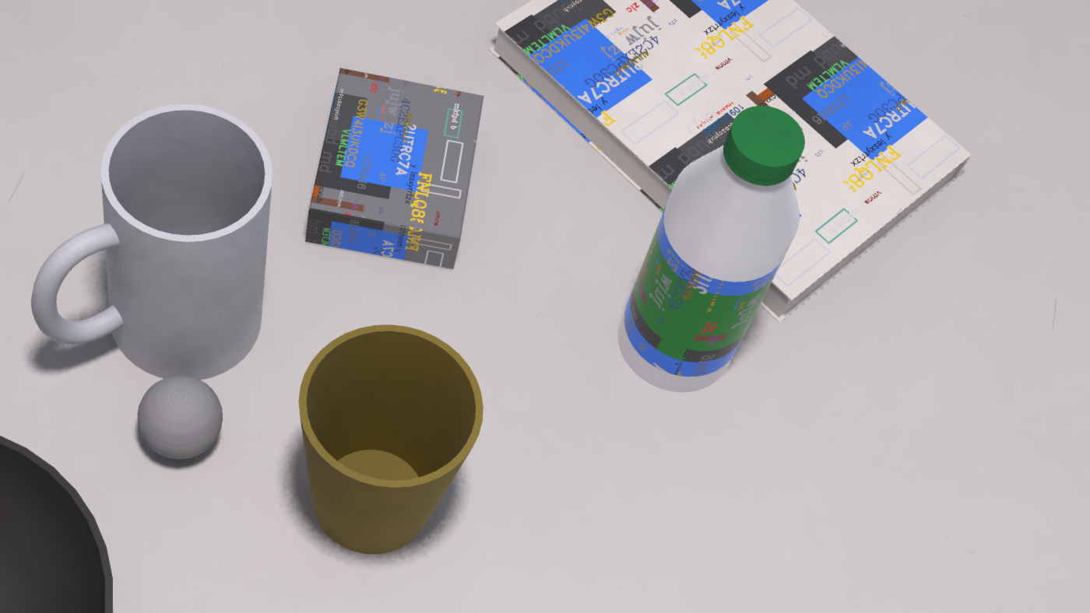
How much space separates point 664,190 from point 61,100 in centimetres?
29.1

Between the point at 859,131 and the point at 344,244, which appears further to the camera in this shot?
the point at 859,131

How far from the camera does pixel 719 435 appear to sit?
0.835 meters

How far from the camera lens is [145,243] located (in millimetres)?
714

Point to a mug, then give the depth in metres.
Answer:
(166, 275), 0.730 metres

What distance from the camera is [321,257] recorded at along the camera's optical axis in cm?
84.8

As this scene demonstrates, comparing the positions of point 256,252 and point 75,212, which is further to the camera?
point 75,212

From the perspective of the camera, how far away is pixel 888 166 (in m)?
0.907

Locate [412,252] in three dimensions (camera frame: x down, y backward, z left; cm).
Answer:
(-2.5, -84.8, 6.2)

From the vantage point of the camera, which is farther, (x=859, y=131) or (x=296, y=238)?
(x=859, y=131)

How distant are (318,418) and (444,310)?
0.389ft

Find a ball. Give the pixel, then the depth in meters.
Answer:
(180, 417), 0.756 meters

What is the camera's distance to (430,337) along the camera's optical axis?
2.406 feet

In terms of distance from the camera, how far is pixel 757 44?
0.935 meters

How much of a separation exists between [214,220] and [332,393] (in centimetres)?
11.2

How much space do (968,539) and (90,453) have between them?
0.391 m

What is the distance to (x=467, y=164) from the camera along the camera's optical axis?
85.6cm

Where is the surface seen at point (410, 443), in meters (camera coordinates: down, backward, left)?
(0.059, -0.785, 0.058)

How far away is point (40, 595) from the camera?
73.1cm
